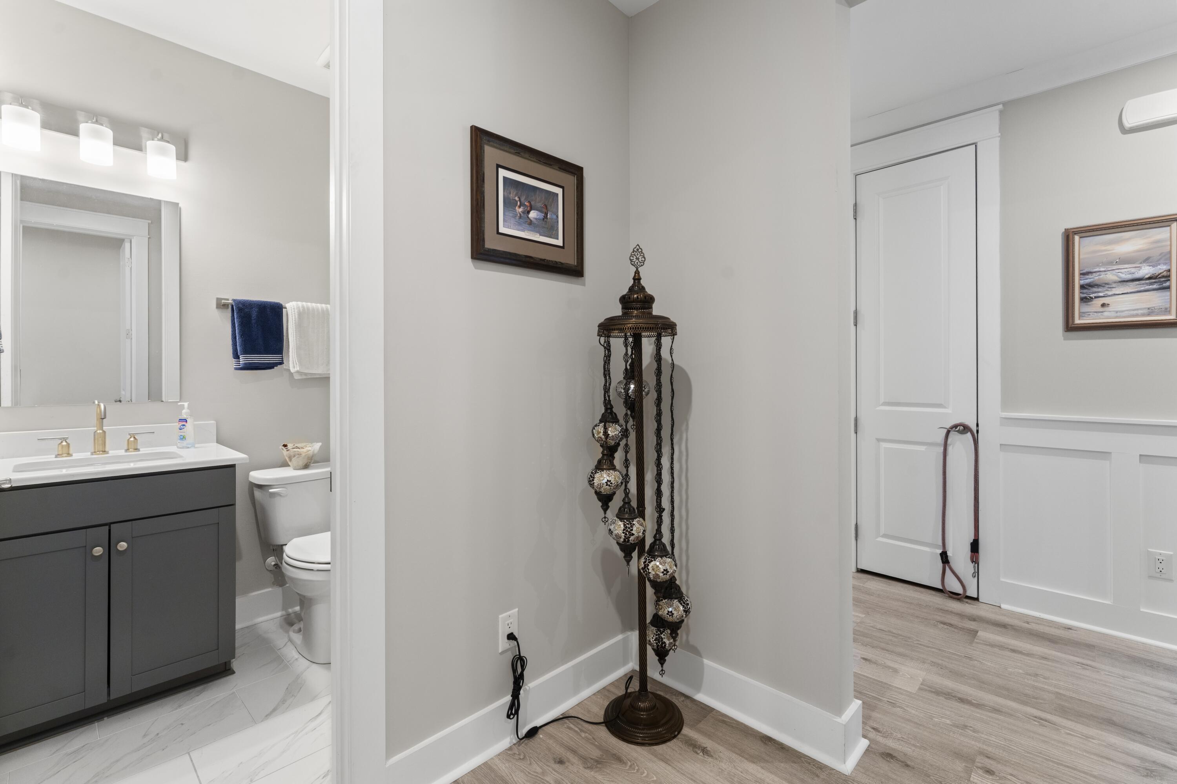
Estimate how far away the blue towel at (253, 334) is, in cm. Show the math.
Endpoints: (257, 300), (257, 370)
True size ≈ 33.3 cm
Size in pixels = 370 - 300 = 70 px
Focal length ≈ 490 px
Depth = focal length * true size / size in pixels = 490 * 33.3 / 70 = 233.1 cm
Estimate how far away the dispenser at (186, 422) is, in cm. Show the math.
Endpoints: (186, 402), (185, 448)
True size ≈ 20.9 cm
Size in pixels = sqrt((186 - 185)^2 + (448 - 402)^2) = 46 px
Depth = focal length * true size / size in pixels = 490 * 20.9 / 46 = 222.6 cm
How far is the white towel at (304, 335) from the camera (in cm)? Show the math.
Endpoints: (306, 302), (306, 378)
True size ≈ 39.0 cm
Size in pixels = 378 - 302 = 76 px
Depth = focal length * true size / size in pixels = 490 * 39.0 / 76 = 251.4 cm
